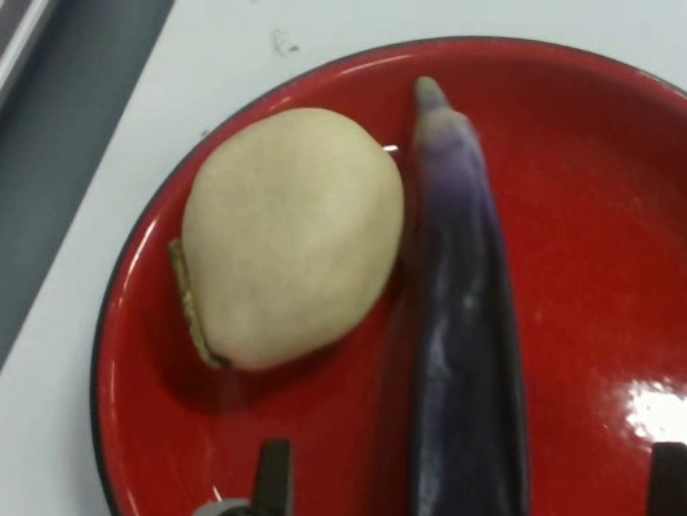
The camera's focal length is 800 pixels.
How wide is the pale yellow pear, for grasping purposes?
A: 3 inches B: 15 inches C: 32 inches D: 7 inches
A
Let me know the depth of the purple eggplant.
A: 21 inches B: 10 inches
B
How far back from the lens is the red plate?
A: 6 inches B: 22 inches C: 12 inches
C
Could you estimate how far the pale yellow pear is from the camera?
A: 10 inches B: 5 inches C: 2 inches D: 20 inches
A
